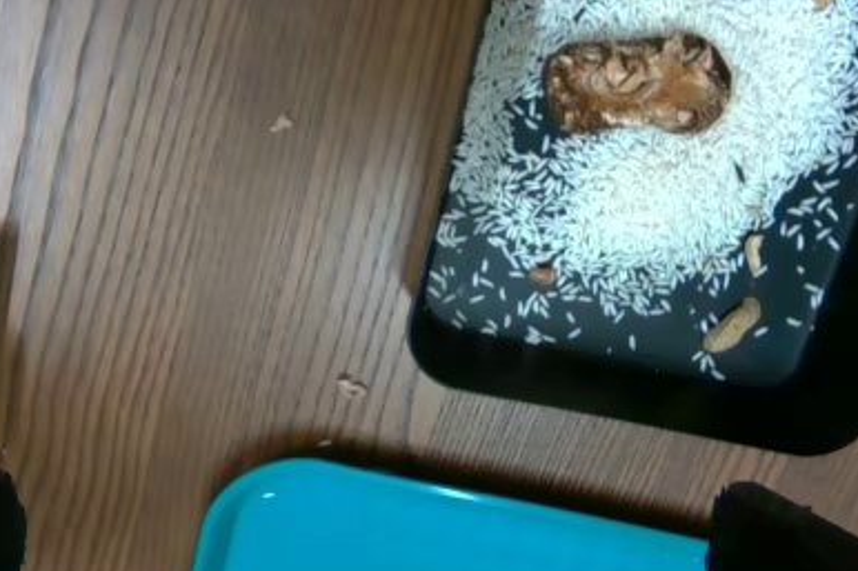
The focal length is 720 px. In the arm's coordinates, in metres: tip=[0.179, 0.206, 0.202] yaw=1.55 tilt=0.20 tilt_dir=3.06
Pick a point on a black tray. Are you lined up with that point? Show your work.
Black tray: pixel (794, 409)
Going straight down, the gripper lands at: (361, 206)
Offset right in the picture: about 0.185 m
Offset up in the picture: about -0.082 m
Picture right, in the arm's axes = (cos(yaw), sin(yaw)) = (cos(1.55), sin(1.55)) = (0.021, 1.000)
Picture up, in the arm's axes = (-sin(yaw), cos(yaw)) = (-1.000, 0.021)
Move = offset right * picture right + offset up * picture up = 0.185 * (0.021, 1.000) + (-0.082) * (-1.000, 0.021) = (0.086, 0.183) m
Target = tip + move = (0.179, 0.206) + (0.086, 0.183) = (0.265, 0.389) m
Distance to move = sqrt(0.086^2 + 0.183^2) = 0.202 m
Lined up (within 0.02 m)? 0.202 >= 0.02, so no
